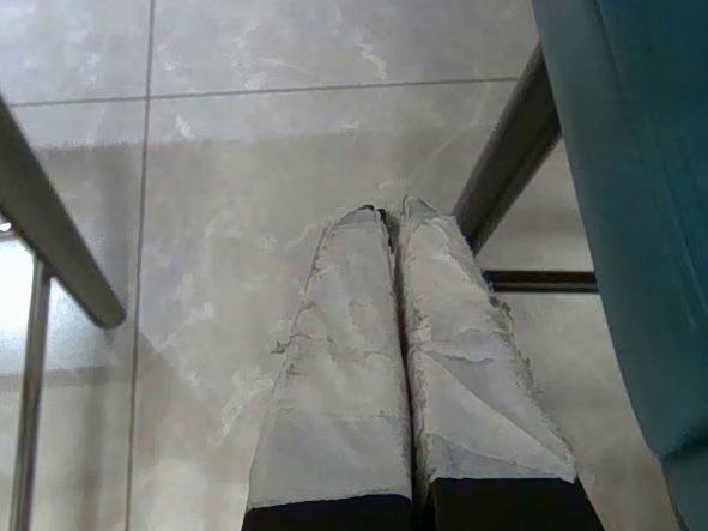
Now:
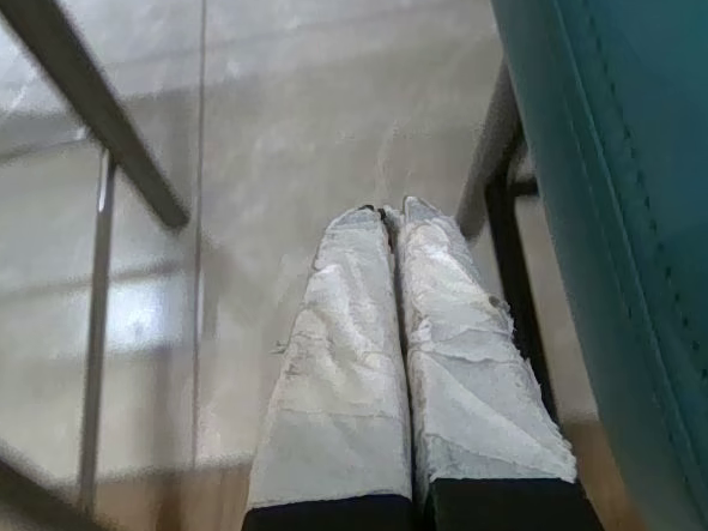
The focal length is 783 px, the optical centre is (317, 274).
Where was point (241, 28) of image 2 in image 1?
[194, 78]
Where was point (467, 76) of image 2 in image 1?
[446, 178]
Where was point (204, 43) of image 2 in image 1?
[149, 91]
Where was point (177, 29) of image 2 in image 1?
[118, 67]
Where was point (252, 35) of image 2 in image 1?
[206, 89]
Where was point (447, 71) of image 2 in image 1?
[424, 169]
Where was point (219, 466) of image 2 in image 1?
out of view
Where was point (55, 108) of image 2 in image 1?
out of view
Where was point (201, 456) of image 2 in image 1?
out of view
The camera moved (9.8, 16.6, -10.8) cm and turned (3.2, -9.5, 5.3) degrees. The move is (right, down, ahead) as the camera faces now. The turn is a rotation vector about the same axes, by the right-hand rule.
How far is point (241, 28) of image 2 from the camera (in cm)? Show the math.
Same point in image 1: (194, 78)
Lens distortion: small
Corrected for the turn = (194, 78) rotated by (-3.2, 9.5, -5.3) degrees = (310, 132)
Parallax in y = 132 − 28 = 104 px
Pixels from centre = 132 − 274 = -142 px
Depth = (focal length × move down − pixels from centre × move ahead) ÷ parallax = (783 × 16.6 − (-142) × (-10.8)) ÷ 104 = (12997.8 − 1533.6) ÷ 104 = 11464.2 ÷ 104 = 110.2 cm
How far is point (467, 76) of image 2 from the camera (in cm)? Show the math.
Same point in image 1: (446, 178)
Lens distortion: small
Corrected for the turn = (446, 178) rotated by (-3.2, 9.5, -5.3) degrees = (575, 201)
Parallax in y = 201 − 76 = 125 px
Pixels from centre = 201 − 274 = -73 px
Depth = (focal length × move down − pixels from centre × move ahead) ÷ parallax = (783 × 16.6 − (-73) × (-10.8)) ÷ 125 = (12997.8 − 788.4) ÷ 125 = 12209.4 ÷ 125 = 97.7 cm
